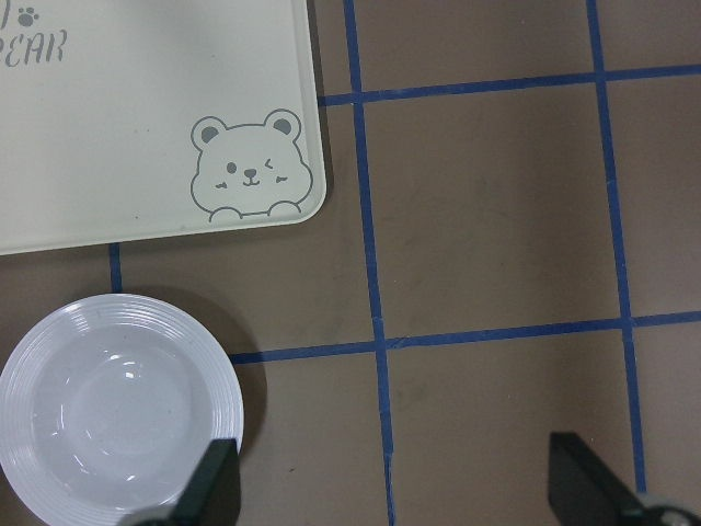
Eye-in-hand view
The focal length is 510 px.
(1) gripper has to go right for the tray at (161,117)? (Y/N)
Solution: N
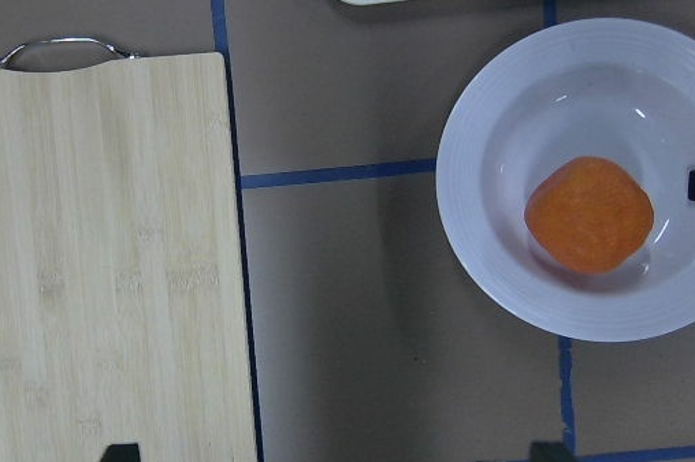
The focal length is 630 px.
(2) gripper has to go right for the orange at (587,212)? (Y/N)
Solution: Y
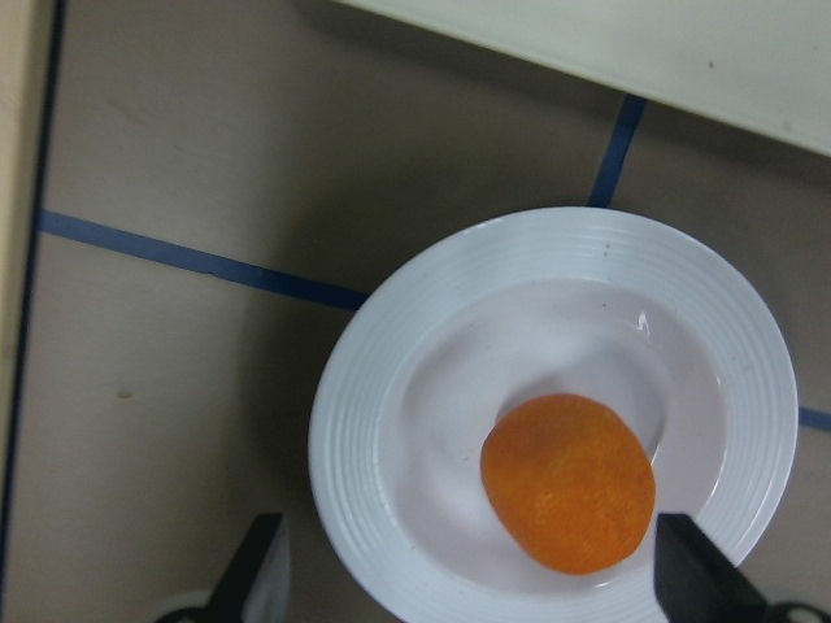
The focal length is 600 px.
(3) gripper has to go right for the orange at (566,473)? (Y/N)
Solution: Y
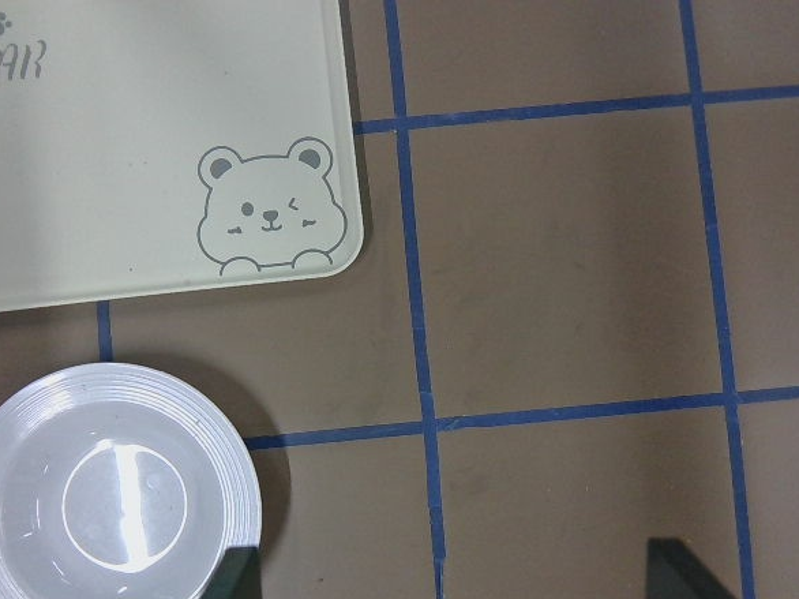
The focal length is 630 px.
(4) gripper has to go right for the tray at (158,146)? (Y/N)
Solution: N
